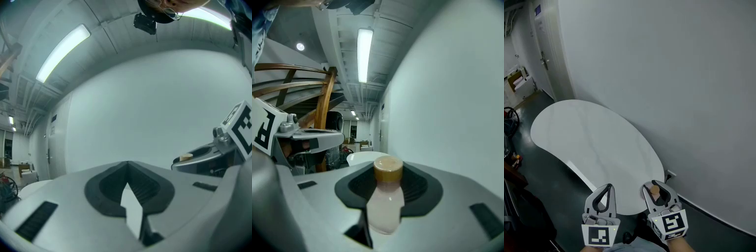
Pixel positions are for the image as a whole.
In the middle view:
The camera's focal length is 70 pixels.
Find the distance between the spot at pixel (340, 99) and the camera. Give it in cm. 174.4 cm, roughly.
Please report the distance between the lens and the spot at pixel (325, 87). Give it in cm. About 90.0 cm.
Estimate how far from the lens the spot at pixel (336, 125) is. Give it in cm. The depth is 173.9 cm.
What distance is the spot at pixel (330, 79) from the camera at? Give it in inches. Approximately 36.2 in.
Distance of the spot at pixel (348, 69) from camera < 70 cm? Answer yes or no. No
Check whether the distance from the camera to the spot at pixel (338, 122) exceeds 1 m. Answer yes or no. Yes
